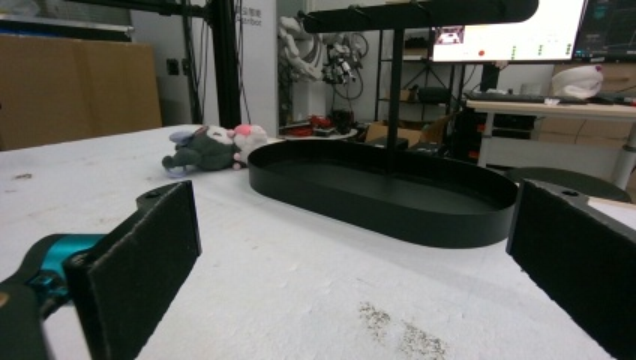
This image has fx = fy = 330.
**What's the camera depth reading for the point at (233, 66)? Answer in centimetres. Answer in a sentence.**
Measured from the camera, the point at (233, 66) is 148 centimetres away.

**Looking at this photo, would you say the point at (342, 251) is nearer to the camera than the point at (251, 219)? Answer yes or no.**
yes

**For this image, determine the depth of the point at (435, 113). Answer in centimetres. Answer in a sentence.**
The depth of the point at (435, 113) is 309 centimetres.

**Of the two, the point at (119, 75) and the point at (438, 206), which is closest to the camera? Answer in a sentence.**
Out of the point at (119, 75) and the point at (438, 206), closest to the camera is the point at (438, 206).

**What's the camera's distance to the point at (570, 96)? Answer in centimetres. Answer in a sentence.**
The camera sees the point at (570, 96) at a depth of 135 centimetres.

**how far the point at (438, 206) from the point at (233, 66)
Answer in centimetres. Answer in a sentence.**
From the point at (438, 206) to the point at (233, 66) it is 137 centimetres.

